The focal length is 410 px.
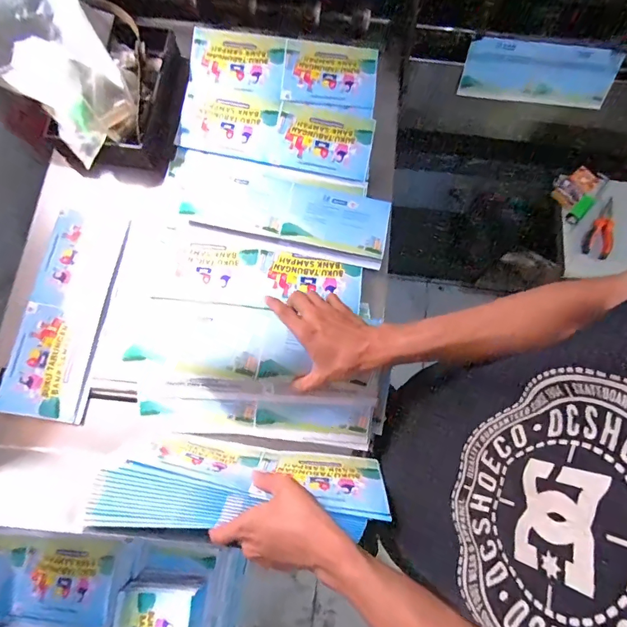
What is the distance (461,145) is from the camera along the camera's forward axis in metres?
1.095

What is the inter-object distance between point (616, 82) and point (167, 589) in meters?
1.374

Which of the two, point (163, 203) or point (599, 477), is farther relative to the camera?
point (163, 203)

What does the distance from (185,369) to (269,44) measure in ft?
1.887

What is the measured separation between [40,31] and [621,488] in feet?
2.805

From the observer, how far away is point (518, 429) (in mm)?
337

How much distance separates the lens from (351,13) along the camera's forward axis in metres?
0.757

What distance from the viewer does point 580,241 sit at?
950 millimetres

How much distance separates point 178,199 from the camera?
0.634 m

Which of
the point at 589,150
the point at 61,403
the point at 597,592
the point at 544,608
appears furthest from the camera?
the point at 589,150

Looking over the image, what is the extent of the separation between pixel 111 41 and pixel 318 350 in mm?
588

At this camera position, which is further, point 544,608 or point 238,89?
point 238,89

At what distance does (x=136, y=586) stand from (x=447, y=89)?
116.7cm

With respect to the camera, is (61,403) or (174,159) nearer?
(61,403)

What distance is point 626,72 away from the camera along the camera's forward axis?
896mm

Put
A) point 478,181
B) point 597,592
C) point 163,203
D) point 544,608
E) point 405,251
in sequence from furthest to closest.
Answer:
point 405,251 → point 478,181 → point 163,203 → point 544,608 → point 597,592

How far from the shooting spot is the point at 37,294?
24.09 inches

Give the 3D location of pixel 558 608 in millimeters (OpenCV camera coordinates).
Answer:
(150, 180, 248)

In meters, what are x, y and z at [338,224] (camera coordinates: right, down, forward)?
(0.038, -0.135, 0.619)

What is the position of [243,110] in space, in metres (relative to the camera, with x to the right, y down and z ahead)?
(-0.114, -0.332, 0.665)

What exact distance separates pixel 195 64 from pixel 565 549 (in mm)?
803

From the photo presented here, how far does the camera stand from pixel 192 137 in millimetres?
666

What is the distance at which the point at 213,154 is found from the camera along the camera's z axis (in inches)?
26.03
